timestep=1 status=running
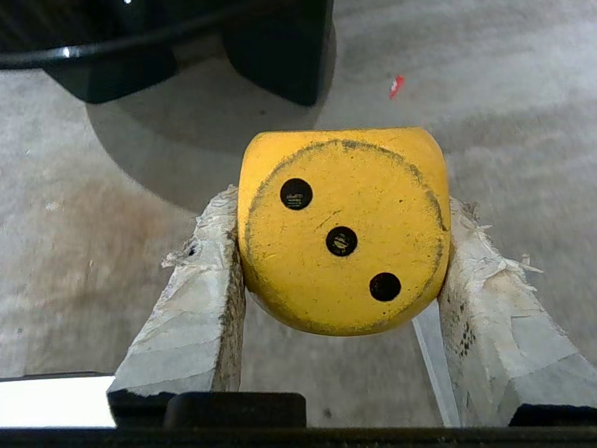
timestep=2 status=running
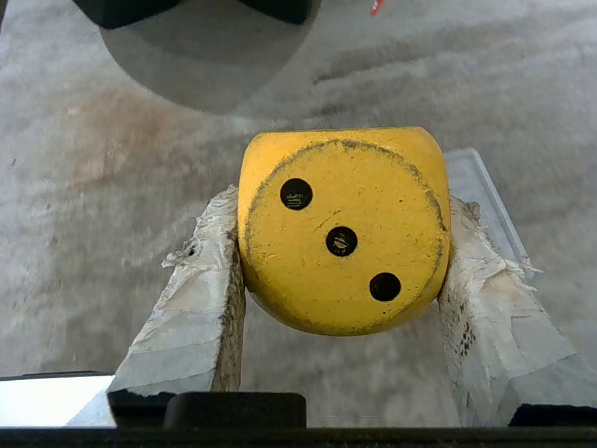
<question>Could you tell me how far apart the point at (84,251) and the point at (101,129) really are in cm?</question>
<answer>29.4 cm</answer>
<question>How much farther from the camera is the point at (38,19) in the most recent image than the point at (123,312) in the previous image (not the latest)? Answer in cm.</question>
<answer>37.2 cm</answer>
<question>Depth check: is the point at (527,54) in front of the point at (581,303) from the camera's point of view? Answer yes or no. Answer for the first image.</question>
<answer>no</answer>
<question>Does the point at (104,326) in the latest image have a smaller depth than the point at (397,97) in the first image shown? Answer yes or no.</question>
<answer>yes</answer>
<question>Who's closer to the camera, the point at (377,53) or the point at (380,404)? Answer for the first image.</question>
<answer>the point at (380,404)</answer>
